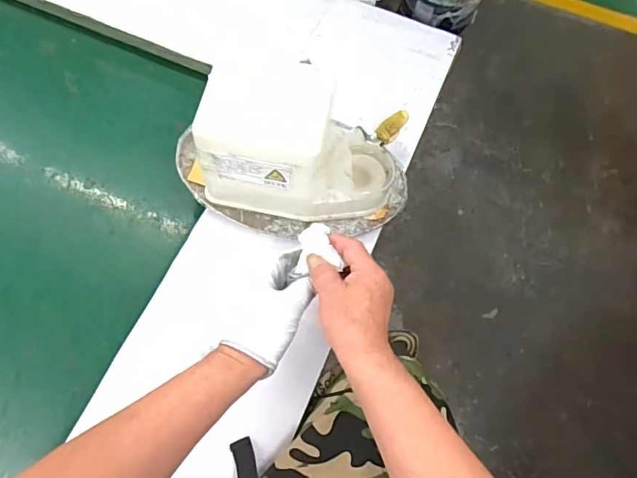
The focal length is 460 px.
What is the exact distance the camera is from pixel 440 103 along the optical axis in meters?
1.711

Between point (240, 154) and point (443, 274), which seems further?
point (443, 274)

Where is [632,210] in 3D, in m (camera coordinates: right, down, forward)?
(1.059, -0.096, 1.595)

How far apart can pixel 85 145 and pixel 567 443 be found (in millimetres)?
1419

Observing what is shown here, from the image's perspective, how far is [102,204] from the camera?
72.0 cm

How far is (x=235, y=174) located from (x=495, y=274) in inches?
44.71

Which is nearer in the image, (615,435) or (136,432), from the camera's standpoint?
(136,432)

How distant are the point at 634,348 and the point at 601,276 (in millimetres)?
228

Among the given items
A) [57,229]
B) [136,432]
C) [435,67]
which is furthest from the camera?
[435,67]

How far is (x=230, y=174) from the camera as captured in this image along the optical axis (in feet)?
1.895

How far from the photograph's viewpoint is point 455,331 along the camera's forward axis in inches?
55.26

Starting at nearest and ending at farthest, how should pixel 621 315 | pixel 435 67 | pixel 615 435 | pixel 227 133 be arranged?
pixel 227 133 < pixel 435 67 < pixel 615 435 < pixel 621 315

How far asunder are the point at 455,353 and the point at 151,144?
3.435 feet

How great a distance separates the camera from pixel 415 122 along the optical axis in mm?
758

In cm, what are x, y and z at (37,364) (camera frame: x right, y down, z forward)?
(-38.5, 17.2, 61.3)

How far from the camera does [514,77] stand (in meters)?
1.852

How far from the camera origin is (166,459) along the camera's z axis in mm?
382

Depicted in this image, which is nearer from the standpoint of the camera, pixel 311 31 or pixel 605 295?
pixel 311 31

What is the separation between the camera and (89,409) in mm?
558

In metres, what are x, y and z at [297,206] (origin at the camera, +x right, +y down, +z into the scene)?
(-0.029, -0.044, 0.611)

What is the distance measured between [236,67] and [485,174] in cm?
126.9

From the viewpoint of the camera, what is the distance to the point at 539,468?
1.307 m

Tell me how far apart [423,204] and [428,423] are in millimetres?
1262
